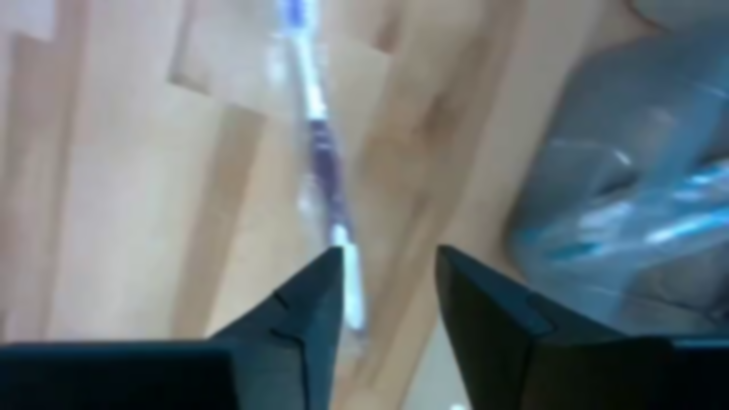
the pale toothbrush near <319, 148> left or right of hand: left
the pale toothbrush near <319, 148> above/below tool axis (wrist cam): up by 1.8 centimetres
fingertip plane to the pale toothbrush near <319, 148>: 7.4 centimetres
